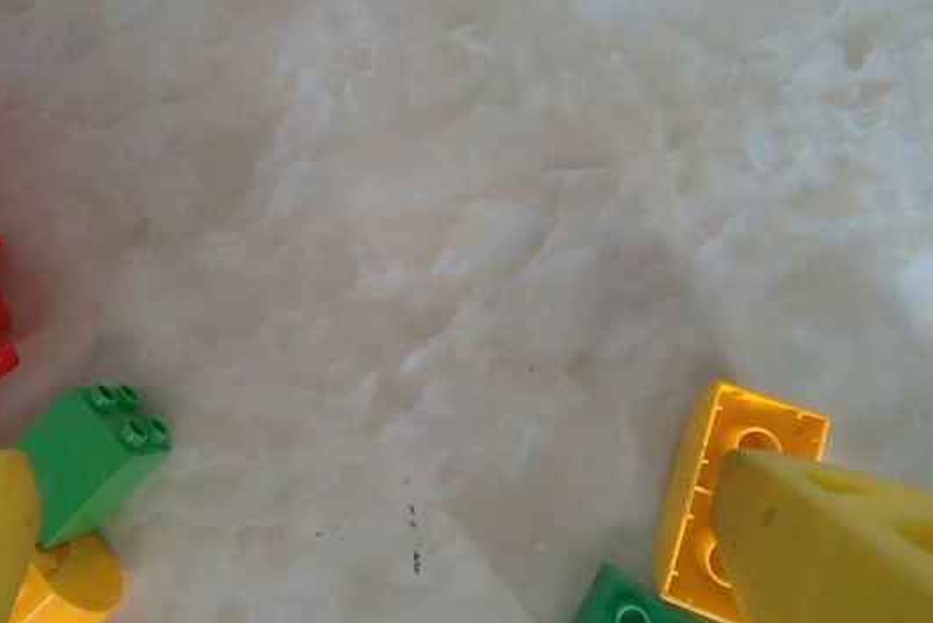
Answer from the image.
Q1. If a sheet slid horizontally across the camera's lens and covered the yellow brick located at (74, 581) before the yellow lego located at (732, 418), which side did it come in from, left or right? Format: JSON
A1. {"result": "left"}

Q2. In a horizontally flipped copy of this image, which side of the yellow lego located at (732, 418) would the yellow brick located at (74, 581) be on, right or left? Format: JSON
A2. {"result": "right"}

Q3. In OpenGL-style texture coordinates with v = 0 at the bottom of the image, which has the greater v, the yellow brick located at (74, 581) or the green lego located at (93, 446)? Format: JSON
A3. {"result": "the green lego"}

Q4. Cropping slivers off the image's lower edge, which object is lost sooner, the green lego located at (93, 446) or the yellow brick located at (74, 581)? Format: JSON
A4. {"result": "the yellow brick"}

